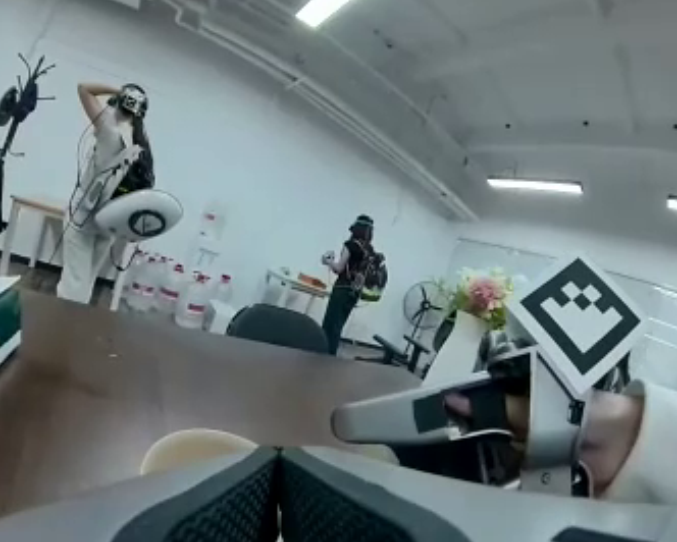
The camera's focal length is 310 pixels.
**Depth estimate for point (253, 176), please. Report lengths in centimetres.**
~320.9 cm

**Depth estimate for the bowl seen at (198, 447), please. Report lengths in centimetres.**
~20.6 cm

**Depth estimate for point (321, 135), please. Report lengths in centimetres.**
~365.5 cm

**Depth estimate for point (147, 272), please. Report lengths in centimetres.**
~243.5 cm

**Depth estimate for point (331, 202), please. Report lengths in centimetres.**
~388.1 cm

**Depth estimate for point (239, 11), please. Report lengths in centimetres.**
~252.2 cm

